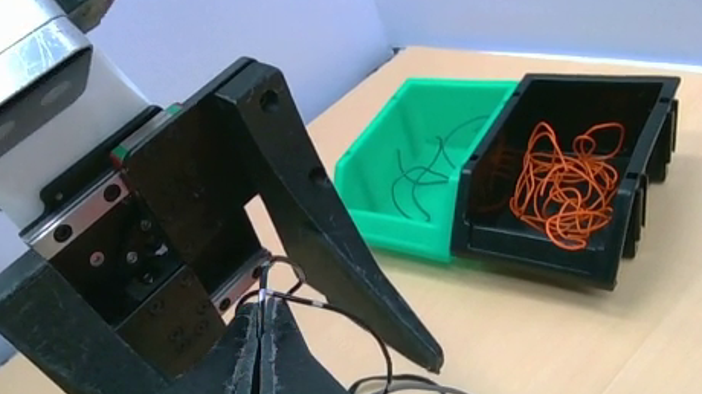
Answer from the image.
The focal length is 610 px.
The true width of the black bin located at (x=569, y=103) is 12 cm.
